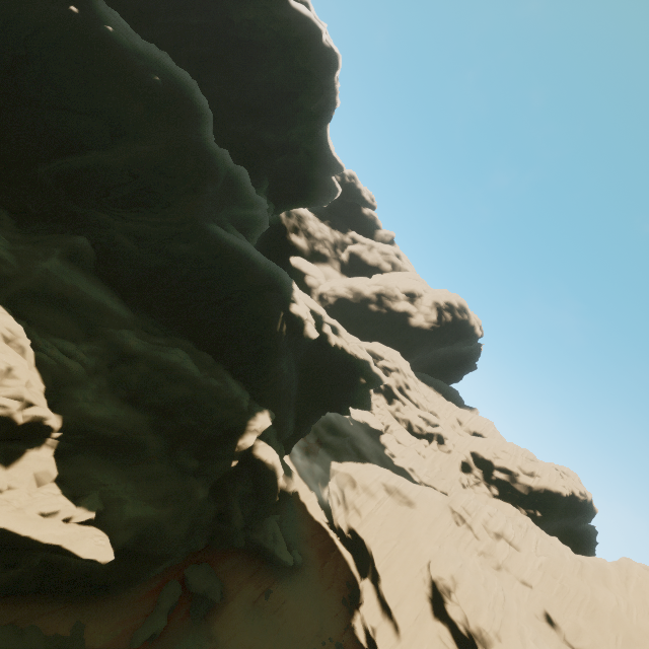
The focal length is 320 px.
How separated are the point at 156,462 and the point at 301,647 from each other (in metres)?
20.6

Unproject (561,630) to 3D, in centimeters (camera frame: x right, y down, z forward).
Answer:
(1938, 2503, 2656)

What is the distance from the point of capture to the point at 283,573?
28.6 m

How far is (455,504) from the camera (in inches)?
1505

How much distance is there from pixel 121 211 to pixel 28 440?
15620 millimetres

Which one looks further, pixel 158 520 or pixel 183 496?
pixel 183 496

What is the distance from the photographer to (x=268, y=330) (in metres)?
27.4

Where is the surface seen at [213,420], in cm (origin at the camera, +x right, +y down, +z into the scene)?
(-697, 602, 2038)

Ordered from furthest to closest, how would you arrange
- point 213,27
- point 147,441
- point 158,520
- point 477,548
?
point 477,548
point 213,27
point 147,441
point 158,520

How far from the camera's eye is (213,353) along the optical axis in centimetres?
2680

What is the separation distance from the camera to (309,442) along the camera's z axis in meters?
53.6

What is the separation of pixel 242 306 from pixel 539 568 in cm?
3861

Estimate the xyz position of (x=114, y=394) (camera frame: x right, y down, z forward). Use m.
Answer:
(-10.56, 3.54, 16.28)

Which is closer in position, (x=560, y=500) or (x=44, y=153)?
(x=44, y=153)

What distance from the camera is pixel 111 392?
16.2 m

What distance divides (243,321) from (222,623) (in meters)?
21.6

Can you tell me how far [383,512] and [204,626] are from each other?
72.7ft

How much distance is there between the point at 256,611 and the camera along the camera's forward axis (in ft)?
80.8

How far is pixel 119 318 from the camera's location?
1998 cm

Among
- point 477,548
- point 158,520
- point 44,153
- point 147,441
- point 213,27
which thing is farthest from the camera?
point 477,548

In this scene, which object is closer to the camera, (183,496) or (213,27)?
(183,496)

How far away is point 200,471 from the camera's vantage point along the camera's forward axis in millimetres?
18562

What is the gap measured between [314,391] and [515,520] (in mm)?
29098
